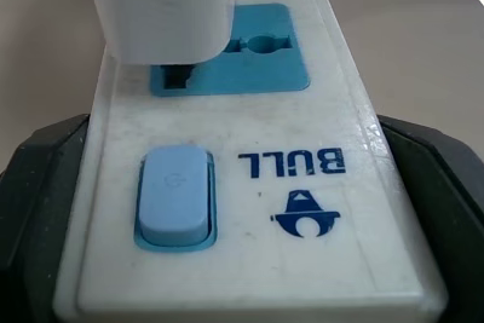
Operator: Which direction, left or right, would a camera pan that heads toward the power strip?
Robot: right
Operator: Would a coin placed midway between the blue switch and the power strip be on the right of the power strip in the photo?
Robot: no
